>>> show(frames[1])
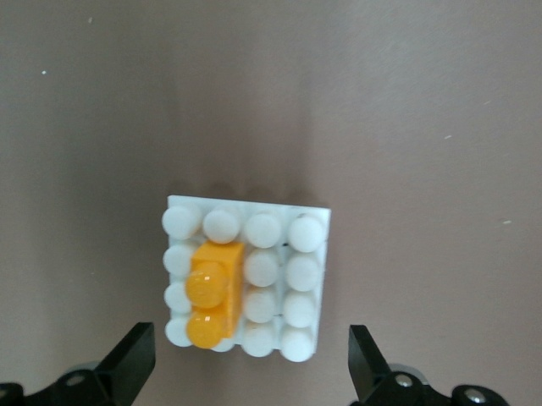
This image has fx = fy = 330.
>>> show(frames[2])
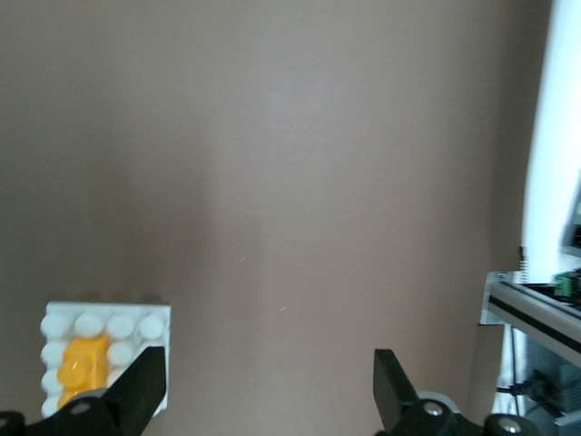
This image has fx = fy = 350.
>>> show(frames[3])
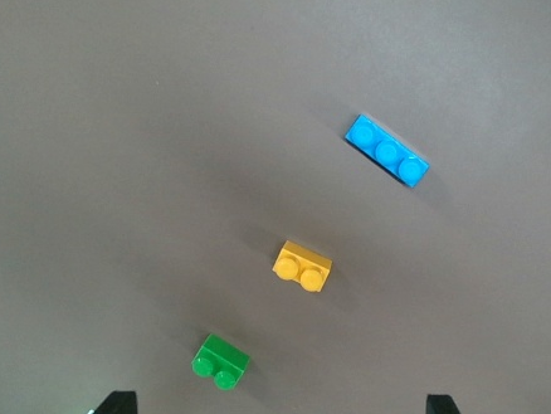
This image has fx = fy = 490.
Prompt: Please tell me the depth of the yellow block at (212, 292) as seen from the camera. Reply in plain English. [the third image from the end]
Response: It's roughly 0.21m from the lens.

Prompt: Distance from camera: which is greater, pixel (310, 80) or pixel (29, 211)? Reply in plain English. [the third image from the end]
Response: The farther one is pixel (29, 211).

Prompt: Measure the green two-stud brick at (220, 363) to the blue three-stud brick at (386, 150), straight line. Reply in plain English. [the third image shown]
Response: About 0.33m apart.

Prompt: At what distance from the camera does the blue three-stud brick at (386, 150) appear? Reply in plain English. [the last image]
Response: About 0.52m.

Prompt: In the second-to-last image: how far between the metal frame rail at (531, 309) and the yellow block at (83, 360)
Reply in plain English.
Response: That's roughly 0.47m.

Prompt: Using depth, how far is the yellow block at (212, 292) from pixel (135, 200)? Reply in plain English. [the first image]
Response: The distance is about 0.11m.

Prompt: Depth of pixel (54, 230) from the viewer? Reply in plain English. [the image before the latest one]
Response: It's 0.37m away.

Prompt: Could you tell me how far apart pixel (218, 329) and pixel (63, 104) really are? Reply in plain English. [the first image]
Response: I get 0.21m.

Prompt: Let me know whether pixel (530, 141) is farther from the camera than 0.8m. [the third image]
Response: No.

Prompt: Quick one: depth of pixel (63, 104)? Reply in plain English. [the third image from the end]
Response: It's 0.26m away.

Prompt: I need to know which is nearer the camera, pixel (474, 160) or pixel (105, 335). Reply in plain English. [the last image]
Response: Pixel (474, 160) is nearer.

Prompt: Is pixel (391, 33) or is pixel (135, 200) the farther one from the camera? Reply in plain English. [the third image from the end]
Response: Pixel (135, 200) sits farther back.

